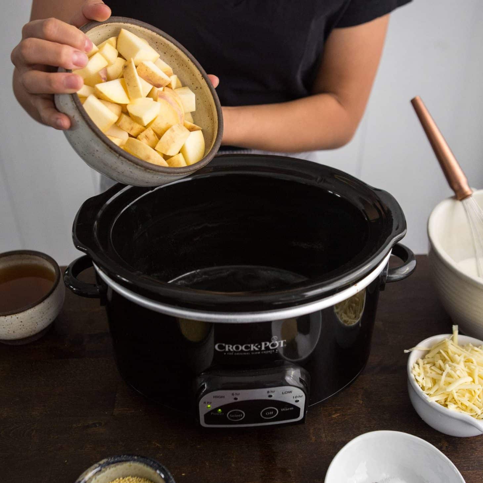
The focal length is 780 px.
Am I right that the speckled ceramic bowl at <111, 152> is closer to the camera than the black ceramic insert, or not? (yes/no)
yes

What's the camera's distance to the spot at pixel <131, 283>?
0.725 meters

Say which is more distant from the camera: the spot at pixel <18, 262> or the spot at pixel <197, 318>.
the spot at pixel <18, 262>

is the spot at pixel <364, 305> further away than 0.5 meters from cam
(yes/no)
yes

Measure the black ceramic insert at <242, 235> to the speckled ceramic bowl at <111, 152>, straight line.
0.283 meters

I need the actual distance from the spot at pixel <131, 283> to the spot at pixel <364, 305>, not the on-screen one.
0.238 meters

